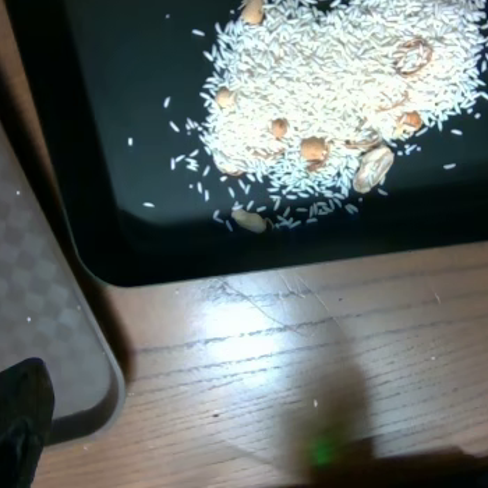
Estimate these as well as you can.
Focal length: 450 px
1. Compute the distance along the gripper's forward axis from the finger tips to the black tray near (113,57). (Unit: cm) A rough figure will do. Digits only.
19
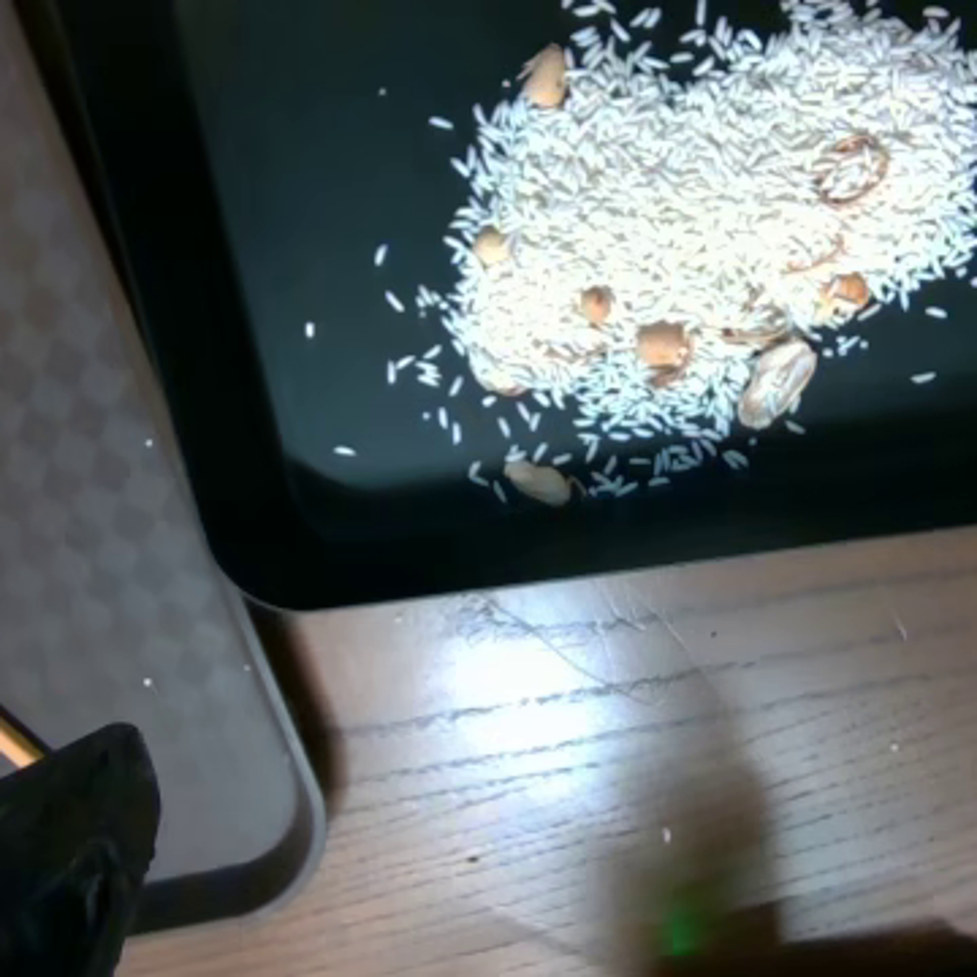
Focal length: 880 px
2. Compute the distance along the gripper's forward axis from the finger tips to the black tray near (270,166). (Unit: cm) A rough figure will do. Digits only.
19
